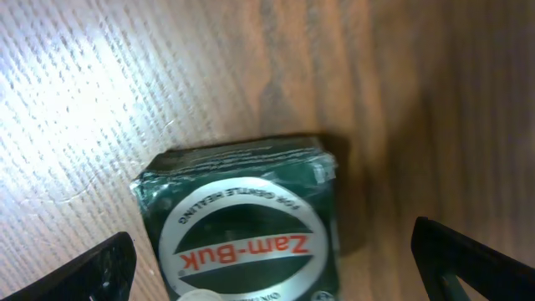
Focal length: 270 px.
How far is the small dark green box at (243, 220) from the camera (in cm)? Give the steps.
Physical span ≈ 6.3 cm
Endpoints: (145, 224), (335, 217)
Apparent span = √((335 − 145)² + (224 − 217)²) = 190 px
Distance = focal length × physical span / apparent span = 270 × 6.3 / 190 = 9.0 cm
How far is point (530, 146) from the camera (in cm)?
11.4
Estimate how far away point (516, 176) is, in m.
0.118
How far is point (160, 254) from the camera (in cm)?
9.2
